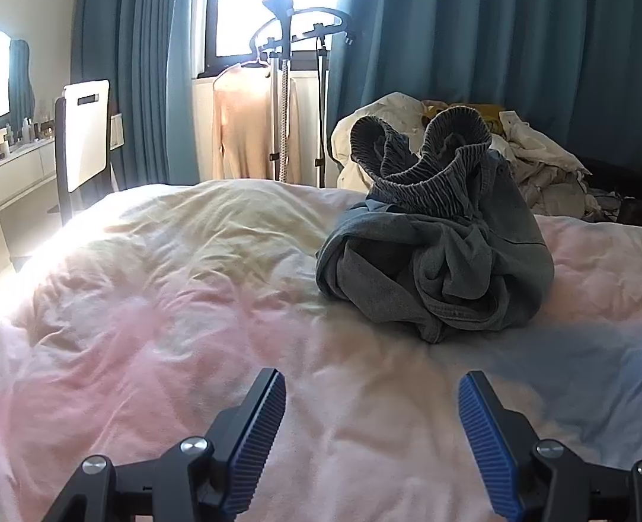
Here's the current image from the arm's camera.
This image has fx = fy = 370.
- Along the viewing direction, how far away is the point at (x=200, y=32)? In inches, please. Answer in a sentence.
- Along the camera's viewing axis, the point at (x=200, y=32) is 55.9 inches out.
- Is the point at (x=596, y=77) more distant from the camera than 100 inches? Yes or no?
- no
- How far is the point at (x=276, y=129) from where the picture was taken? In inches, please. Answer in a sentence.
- The scene depth at the point at (x=276, y=129) is 51.2 inches.
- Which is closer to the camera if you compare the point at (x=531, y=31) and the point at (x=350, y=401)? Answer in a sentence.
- When the point at (x=531, y=31) and the point at (x=350, y=401) are compared by distance to the camera, the closer is the point at (x=350, y=401).
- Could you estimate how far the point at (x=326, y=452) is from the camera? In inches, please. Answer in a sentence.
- The point at (x=326, y=452) is at a depth of 9.1 inches.
